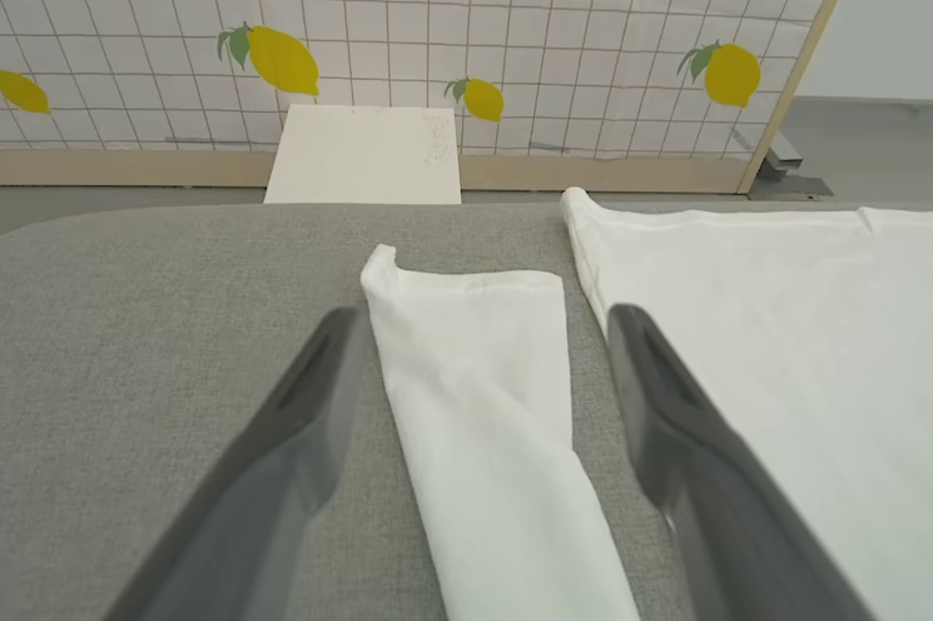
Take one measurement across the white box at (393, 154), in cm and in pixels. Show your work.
Physical size: about 22.1 cm
Endpoints: (277, 153), (458, 155)
Size in pixels = sqrt((458 - 277)^2 + (155 - 153)^2) = 181 px
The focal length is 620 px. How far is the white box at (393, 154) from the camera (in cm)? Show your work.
Depth = focal length * physical size / size in pixels = 620 * 22.1 / 181 = 75.7 cm
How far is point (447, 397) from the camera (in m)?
0.270
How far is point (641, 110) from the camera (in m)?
0.861
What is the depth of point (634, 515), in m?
0.235
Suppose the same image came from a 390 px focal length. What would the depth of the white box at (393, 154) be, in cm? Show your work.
Depth = focal length * physical size / size in pixels = 390 * 22.1 / 181 = 47.6 cm
